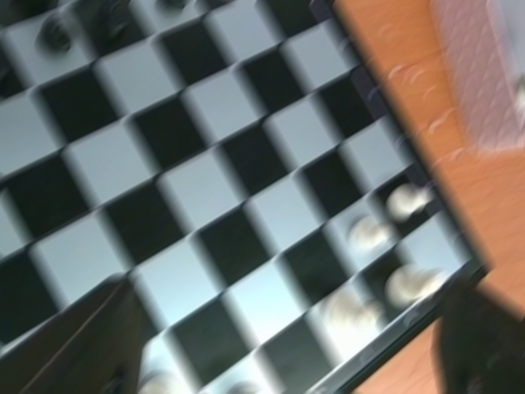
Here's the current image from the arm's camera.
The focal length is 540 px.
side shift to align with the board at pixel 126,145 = left 8 centimeters
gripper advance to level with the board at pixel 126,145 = 15 centimeters
